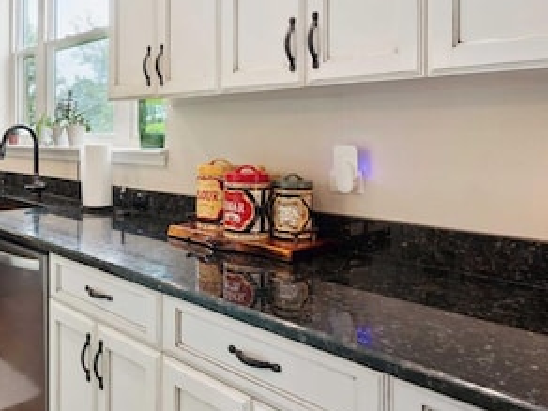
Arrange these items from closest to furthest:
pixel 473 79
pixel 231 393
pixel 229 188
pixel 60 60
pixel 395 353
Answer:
1. pixel 395 353
2. pixel 231 393
3. pixel 473 79
4. pixel 229 188
5. pixel 60 60

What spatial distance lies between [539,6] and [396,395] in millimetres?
755

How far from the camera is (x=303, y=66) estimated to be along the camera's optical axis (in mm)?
1509

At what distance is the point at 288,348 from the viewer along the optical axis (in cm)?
114

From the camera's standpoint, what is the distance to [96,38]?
9.21 feet

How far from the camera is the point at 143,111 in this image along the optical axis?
2.59m

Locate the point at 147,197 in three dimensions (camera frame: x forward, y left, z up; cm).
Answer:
(245, 57, 3)

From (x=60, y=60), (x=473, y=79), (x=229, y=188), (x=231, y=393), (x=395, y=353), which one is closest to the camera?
(x=395, y=353)

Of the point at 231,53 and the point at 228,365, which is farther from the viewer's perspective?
the point at 231,53

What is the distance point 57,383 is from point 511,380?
139 centimetres

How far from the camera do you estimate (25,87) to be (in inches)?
137

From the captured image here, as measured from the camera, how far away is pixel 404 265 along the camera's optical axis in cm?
163

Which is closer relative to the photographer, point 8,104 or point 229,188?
point 229,188

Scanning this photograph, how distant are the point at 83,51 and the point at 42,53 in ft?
1.44

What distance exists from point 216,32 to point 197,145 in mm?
620

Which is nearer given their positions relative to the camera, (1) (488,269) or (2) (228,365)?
(2) (228,365)

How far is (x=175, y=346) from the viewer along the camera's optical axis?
4.52 ft

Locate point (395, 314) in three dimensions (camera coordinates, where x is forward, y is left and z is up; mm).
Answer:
(1192, -226, -209)

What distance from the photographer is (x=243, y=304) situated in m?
1.21

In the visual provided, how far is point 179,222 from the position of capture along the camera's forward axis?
2248mm

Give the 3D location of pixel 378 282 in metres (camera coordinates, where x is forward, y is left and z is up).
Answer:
(1.43, -0.23, -0.18)

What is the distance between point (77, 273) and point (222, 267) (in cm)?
48

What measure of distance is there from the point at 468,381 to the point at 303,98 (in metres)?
1.17
